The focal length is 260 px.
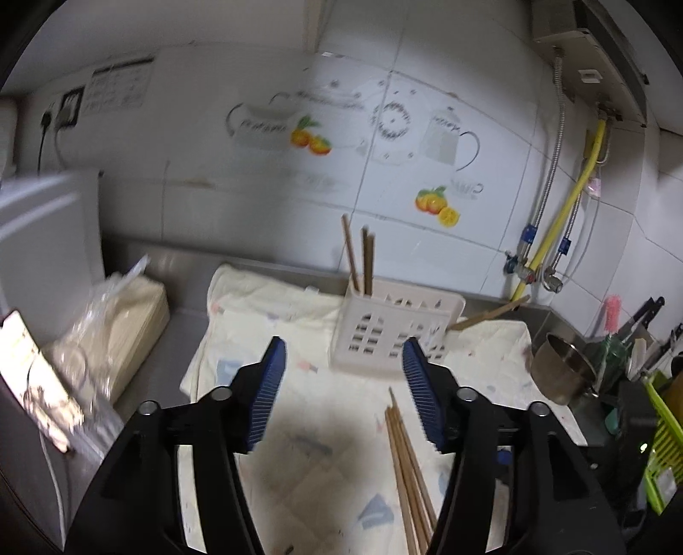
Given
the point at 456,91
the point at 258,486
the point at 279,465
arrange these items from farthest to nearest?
the point at 456,91, the point at 279,465, the point at 258,486

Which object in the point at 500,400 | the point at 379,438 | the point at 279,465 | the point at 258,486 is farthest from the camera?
the point at 500,400

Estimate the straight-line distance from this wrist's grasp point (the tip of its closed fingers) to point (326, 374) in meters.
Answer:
0.283

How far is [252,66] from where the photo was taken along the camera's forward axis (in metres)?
0.293

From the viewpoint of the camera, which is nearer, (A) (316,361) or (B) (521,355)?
(A) (316,361)

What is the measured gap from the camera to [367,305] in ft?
1.134

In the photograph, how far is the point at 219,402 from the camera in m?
0.070

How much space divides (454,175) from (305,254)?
0.304 metres

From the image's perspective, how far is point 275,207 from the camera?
406 millimetres

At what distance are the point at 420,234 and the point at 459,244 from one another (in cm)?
9.3

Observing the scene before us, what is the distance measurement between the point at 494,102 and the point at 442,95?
0.121 m

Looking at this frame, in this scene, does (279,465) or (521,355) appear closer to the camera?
(279,465)

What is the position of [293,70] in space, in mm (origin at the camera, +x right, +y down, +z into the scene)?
(-79, -317, 308)

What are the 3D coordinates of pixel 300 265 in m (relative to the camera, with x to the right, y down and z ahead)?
(-0.076, -0.019, 0.458)

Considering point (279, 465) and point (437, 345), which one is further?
point (437, 345)

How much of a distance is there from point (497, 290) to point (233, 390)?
0.628m

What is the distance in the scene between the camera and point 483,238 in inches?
19.23

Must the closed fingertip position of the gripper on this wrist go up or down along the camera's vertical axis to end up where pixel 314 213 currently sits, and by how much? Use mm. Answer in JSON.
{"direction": "up", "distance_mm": 138}

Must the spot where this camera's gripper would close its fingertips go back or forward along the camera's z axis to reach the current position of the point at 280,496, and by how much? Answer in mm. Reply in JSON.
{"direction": "forward", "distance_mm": 65}

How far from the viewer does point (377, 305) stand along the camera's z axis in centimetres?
34.4

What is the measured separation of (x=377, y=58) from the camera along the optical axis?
0.313m

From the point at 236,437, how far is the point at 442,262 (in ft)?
1.637

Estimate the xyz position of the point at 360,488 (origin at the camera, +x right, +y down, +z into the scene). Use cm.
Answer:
(1.8, 24.0, 22.6)

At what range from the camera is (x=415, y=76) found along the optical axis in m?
0.333

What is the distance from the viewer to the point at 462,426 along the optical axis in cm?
6.6

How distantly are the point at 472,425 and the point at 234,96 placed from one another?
18.01 inches

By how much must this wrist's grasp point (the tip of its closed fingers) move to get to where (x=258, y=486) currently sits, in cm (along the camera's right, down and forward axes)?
(-9.0, 18.5, 6.8)
